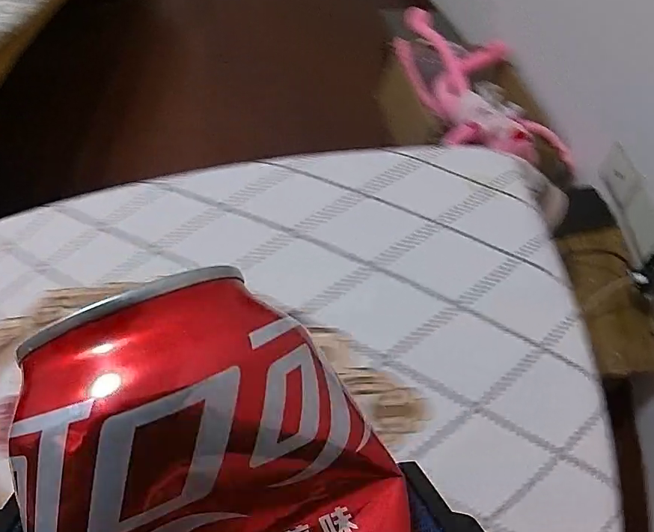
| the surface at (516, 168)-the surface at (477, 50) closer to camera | The surface at (516, 168). |
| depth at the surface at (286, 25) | 140.8 cm. |
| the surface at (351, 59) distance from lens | 124.7 cm. |
